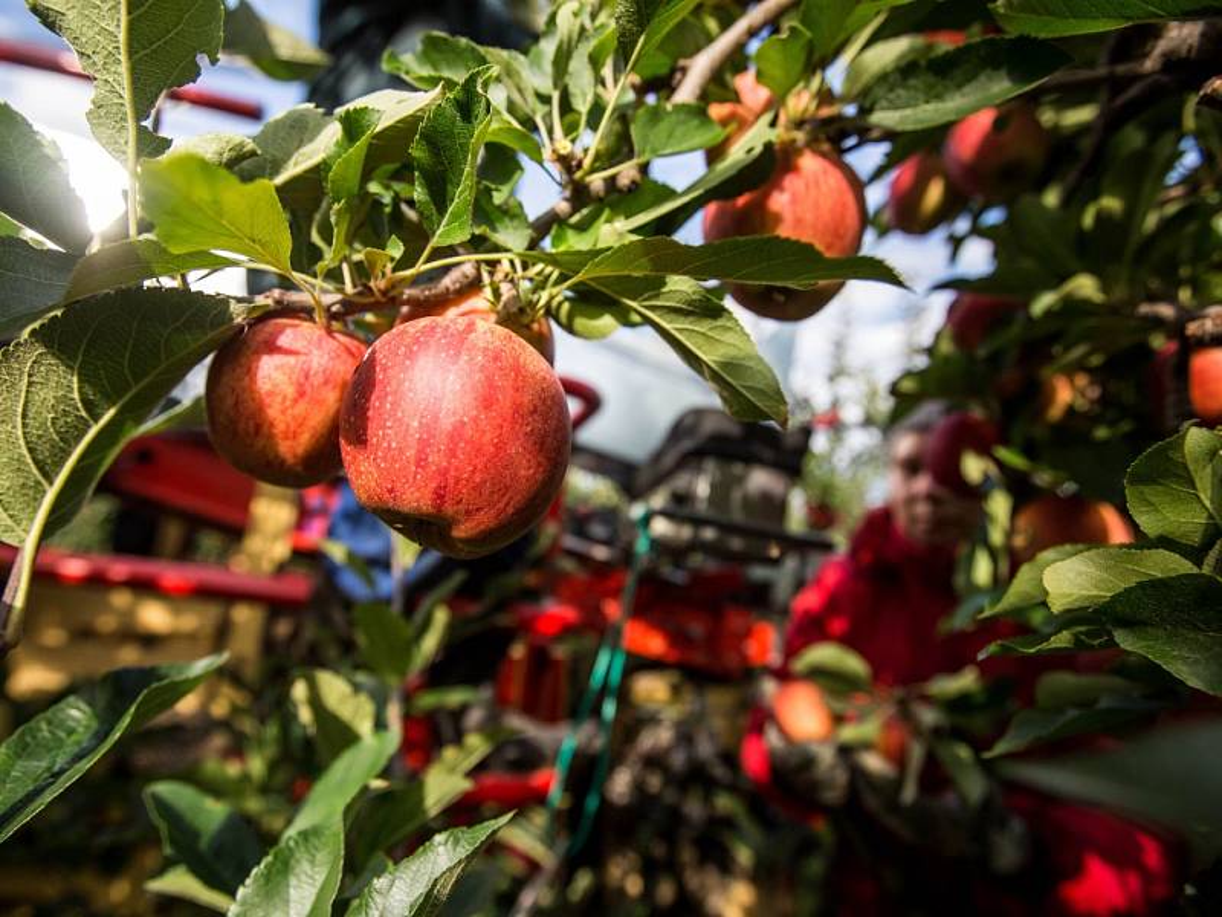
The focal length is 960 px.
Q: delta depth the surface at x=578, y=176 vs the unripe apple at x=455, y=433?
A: 72 millimeters behind.
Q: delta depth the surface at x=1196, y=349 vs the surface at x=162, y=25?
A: 159 millimeters behind.
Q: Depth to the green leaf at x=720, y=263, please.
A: It's 309 millimeters away.
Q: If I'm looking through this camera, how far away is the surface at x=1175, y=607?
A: Approximately 295 millimeters.
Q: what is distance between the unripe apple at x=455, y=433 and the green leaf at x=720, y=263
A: Just about 101 millimeters.
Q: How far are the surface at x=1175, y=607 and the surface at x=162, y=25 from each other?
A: That's roughly 360 millimeters.
